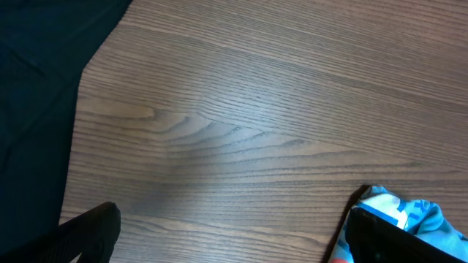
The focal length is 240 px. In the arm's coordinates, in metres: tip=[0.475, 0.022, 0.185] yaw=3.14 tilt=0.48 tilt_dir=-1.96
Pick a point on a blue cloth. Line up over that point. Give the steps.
Blue cloth: at (417, 215)
Going straight down, the gripper lands at: (202, 158)
Error right in the picture ≈ 0.267 m
Error up in the picture ≈ -0.074 m
Picture right, in the arm's axes = (cos(yaw), sin(yaw)) = (cos(3.14), sin(3.14)) = (-1.000, 0.002)
Picture up, in the arm's axes = (-sin(yaw), cos(yaw)) = (-0.002, -1.000)
Move = error right × picture right + error up × picture up = 0.267 × (-1.000, 0.002) + (-0.074) × (-0.002, -1.000) = (-0.267, 0.075) m
Target = tip + move = (0.475, 0.022) + (-0.267, 0.075) = (0.208, 0.097) m
Distance to move = √((-0.267)² + 0.075²) = 0.277 m
Already lined up (within 0.02 m)? 0.277 ≥ 0.02, so no
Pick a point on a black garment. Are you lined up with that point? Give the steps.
Black garment: at (54, 30)
Going straight down, the gripper lands at: (202, 158)
Error right in the picture ≈ -0.153 m
Error up in the picture ≈ 0.136 m
Picture right, in the arm's axes = (cos(yaw), sin(yaw)) = (cos(3.14), sin(3.14)) = (-1.000, 0.002)
Picture up, in the arm's axes = (-sin(yaw), cos(yaw)) = (-0.002, -1.000)
Move = error right × picture right + error up × picture up = -0.153 × (-1.000, 0.002) + 0.136 × (-0.002, -1.000) = (0.153, -0.136) m
Target = tip + move = (0.475, 0.022) + (0.153, -0.136) = (0.628, -0.114) m
Distance to move = √(0.153² + (-0.136)²) = 0.205 m
Lined up (within 0.02 m)? 0.205 ≥ 0.02, so no
